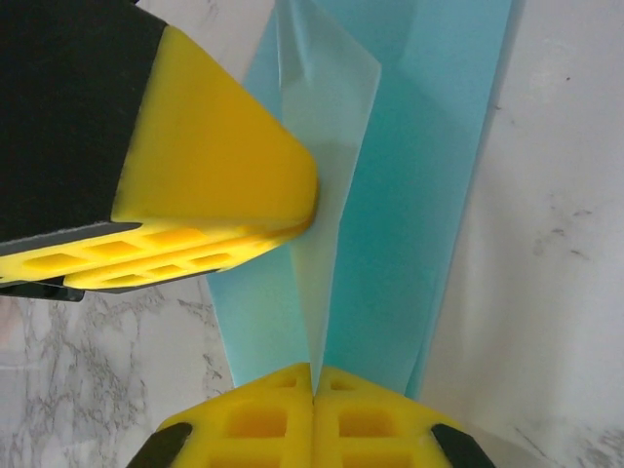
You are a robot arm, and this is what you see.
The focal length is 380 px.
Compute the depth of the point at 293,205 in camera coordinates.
Roughly 7.7 cm.
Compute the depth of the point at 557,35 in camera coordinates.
Roughly 8.7 cm.
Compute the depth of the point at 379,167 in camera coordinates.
Roughly 10.6 cm.
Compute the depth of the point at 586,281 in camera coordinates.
Roughly 7.2 cm.
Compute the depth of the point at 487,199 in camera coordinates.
Roughly 8.7 cm.
